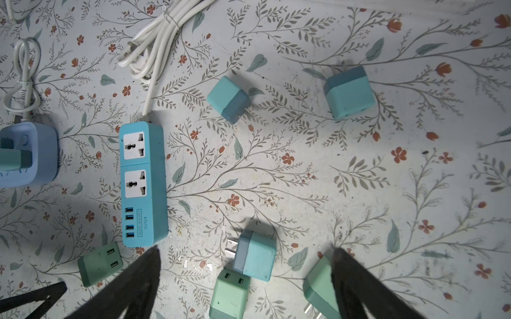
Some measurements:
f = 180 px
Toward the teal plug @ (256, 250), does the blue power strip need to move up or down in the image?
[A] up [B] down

[B] down

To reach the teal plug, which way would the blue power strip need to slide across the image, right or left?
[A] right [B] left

[A] right

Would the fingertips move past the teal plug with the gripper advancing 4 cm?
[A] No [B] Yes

[A] No

